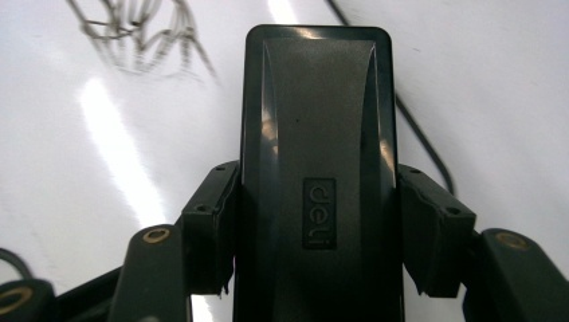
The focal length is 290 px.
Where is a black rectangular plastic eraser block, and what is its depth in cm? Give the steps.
Location: (318, 256)
Edge pixels: (242, 173), (395, 173)
Size in the image = 395 - 242 = 153 px
Physical size ~ 4.1 cm
Distance from the camera = focal length * physical size / size in the image = 290 * 4.1 / 153 = 7.8 cm
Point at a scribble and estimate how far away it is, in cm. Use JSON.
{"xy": [134, 50], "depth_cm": 12.5}
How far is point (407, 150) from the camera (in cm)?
12.1
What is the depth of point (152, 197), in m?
0.115
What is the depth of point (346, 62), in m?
0.084
